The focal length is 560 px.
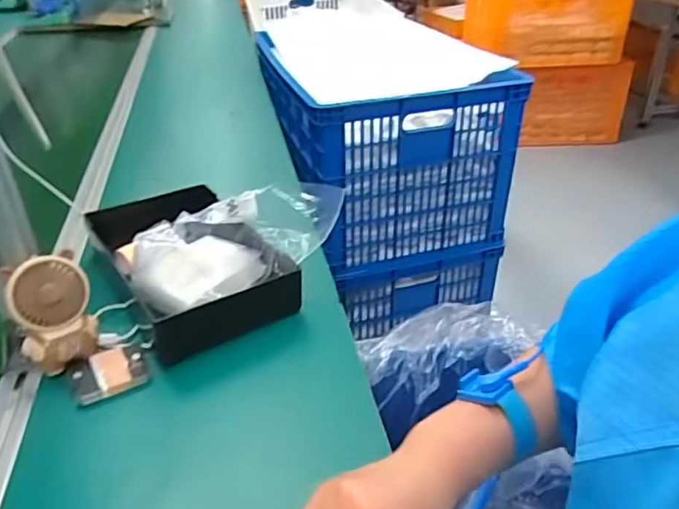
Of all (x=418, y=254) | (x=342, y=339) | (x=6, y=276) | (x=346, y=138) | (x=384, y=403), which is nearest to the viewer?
(x=6, y=276)

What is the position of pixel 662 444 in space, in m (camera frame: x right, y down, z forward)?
(0.139, 0.082, 0.245)

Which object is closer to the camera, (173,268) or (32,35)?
(173,268)

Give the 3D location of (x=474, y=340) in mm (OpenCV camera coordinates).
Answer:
(189, 120, 793)

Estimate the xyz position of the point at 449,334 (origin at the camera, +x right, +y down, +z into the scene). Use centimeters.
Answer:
(15.7, 11.4, 81.1)

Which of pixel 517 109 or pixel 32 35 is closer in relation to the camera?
pixel 517 109

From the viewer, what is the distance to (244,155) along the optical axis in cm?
143.1

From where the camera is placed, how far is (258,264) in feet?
2.076

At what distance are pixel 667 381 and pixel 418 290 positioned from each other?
1.105m

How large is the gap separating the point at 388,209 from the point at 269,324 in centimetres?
65.1

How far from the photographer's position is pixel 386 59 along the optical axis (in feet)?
6.770

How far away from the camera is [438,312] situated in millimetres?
897

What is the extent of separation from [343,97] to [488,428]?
1933 millimetres

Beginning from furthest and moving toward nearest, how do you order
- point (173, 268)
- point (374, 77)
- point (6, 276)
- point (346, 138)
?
point (374, 77) > point (346, 138) > point (173, 268) > point (6, 276)

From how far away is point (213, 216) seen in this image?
63.7 centimetres

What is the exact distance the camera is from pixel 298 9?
6.803 ft

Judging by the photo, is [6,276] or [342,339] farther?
[342,339]

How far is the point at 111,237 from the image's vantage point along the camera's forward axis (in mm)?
690

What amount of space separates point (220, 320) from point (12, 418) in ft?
0.646

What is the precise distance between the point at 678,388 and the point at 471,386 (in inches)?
7.19

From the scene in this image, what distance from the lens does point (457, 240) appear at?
1.318m

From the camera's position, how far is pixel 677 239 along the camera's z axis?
12.89 inches

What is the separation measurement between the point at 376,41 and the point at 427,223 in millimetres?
974
